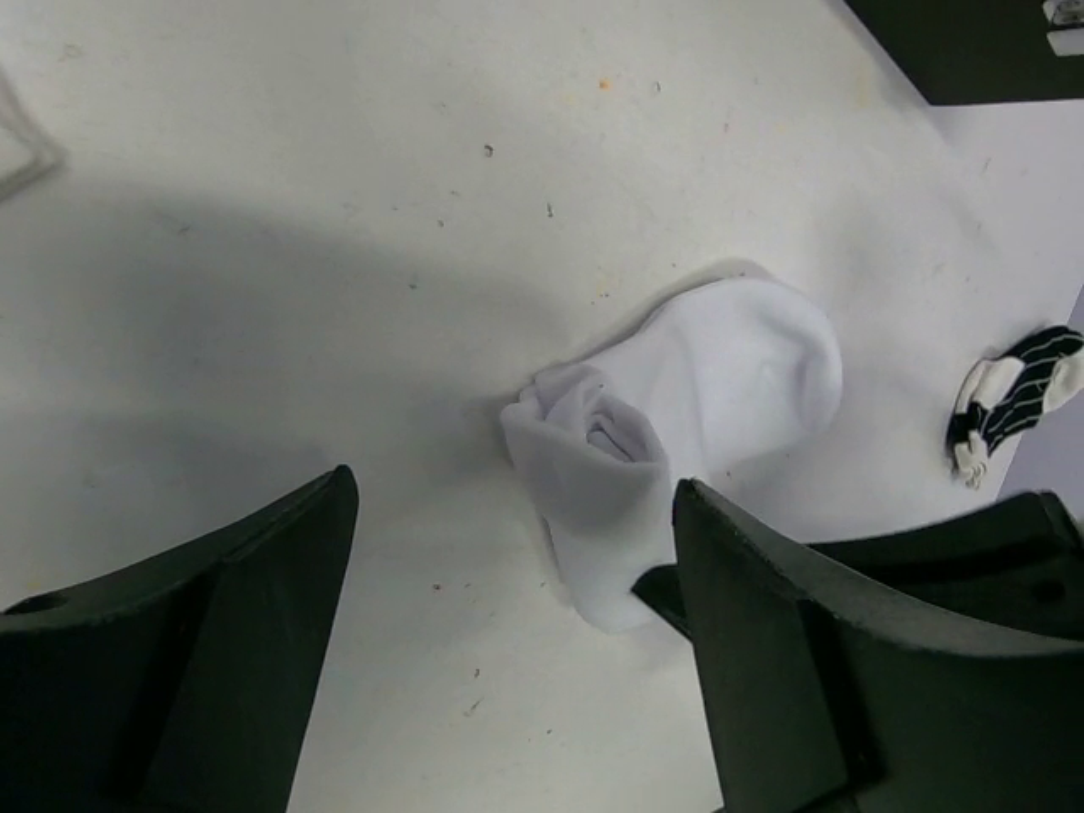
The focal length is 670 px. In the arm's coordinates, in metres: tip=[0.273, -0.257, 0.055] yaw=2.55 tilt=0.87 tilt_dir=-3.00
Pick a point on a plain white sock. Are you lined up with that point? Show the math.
Plain white sock: at (747, 375)
Where the gripper would land, going straight down: (410, 433)
Offset right in the image: about 0.151 m
Offset up in the image: about -0.010 m (measured in the arm's xy plane; from this camera angle, the point appears above the landing spot)
Image right, in the arm's axes = (cos(yaw), sin(yaw)) = (cos(2.55), sin(2.55)) = (-0.830, 0.558)
Image up, in the arm's axes = (-sin(yaw), cos(yaw)) = (-0.558, -0.830)
Move = offset right * image right + offset up * image up = 0.151 * (-0.830, 0.558) + (-0.010) * (-0.558, -0.830) = (-0.120, 0.093) m
New position = tip + move = (0.273, -0.257) + (-0.120, 0.093) = (0.153, -0.164) m
Distance to move = sqrt((-0.120)^2 + 0.093^2) = 0.152 m
Lined up (within 0.02 m)? 0.152 >= 0.02, so no
